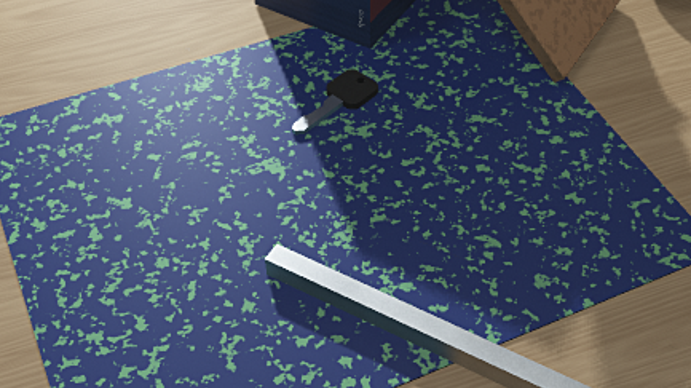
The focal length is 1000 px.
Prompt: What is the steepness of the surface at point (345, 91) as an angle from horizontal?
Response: 1°.

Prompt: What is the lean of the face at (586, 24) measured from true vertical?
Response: 44°.

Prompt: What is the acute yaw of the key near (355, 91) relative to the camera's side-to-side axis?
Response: 46°.

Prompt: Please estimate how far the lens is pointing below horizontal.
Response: 48°.

